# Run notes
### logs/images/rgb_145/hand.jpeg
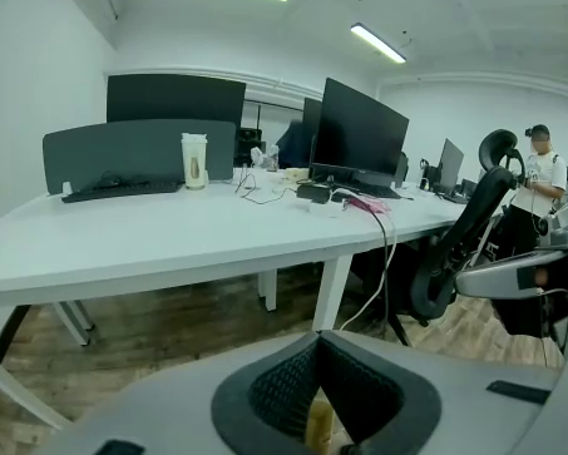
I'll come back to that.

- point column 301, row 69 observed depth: 301 cm
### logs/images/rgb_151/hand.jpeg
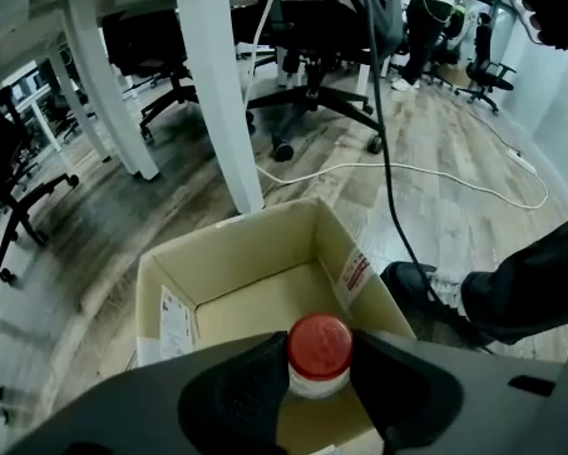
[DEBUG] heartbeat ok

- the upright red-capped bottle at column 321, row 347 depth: 8 cm
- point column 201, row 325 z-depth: 32 cm
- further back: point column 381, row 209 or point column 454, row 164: point column 454, row 164
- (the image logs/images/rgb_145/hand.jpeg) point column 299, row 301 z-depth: 121 cm
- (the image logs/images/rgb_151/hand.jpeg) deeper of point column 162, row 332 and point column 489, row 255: point column 489, row 255
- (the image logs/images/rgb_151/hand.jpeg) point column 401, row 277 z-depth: 30 cm
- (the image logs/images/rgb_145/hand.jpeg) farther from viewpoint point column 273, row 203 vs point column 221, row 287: point column 221, row 287
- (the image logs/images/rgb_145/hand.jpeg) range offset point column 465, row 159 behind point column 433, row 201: 124 cm
